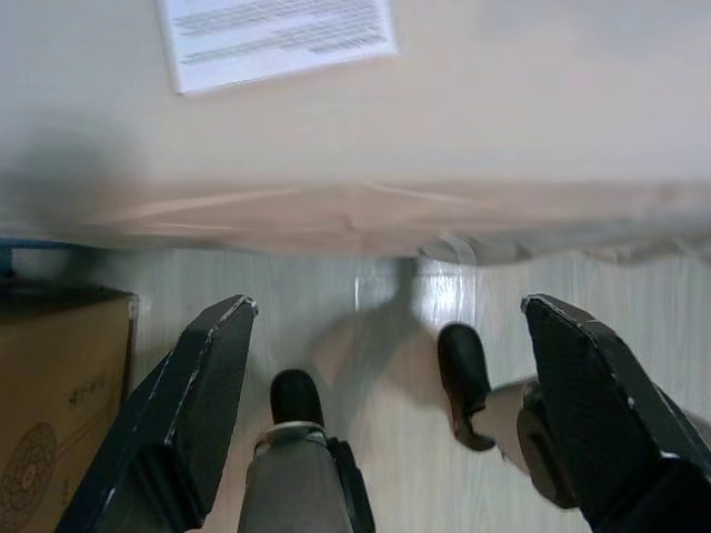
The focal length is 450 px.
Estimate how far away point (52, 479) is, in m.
0.45
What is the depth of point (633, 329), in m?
0.73
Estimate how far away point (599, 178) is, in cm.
24.3
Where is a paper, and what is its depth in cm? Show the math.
Location: (226, 41)
Opposite edges: (172, 47), (389, 16)
Span in the image = √((389 − 172)² + (47 − 16)²) = 219 px
Actual span ≈ 10.8 cm
Depth = focal length × actual span / span in the image = 450 × 10.8 / 219 = 22.2 cm
